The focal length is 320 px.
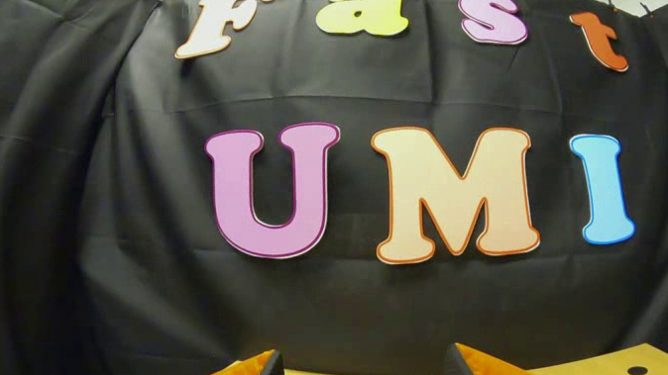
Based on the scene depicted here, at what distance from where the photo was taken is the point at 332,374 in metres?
0.587

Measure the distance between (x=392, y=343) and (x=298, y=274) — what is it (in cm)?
25.0

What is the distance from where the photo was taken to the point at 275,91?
67.4 centimetres

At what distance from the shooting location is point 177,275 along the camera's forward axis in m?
0.662

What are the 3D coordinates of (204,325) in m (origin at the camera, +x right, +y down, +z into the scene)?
(-0.316, 0.359, 0.641)

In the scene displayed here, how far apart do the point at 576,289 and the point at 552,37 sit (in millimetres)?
697

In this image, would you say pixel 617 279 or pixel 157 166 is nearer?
pixel 617 279

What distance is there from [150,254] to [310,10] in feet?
2.621

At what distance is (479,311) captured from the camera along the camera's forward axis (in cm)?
52.9

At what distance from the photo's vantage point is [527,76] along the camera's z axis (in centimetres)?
57.6

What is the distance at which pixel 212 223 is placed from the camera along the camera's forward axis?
65.4 cm

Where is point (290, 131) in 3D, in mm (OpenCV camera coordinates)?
(-91, -134, 648)

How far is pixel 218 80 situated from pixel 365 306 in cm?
67.7

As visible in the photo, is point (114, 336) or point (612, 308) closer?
point (612, 308)

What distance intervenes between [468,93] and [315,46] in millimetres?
365

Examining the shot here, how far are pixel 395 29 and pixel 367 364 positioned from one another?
2.780 feet

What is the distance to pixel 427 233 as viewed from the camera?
56.9 cm

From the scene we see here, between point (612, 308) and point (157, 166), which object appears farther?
point (157, 166)

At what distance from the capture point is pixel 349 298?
58.2cm

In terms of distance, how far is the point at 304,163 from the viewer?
631 mm

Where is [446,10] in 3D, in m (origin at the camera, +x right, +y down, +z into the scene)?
(0.261, -0.509, 0.637)
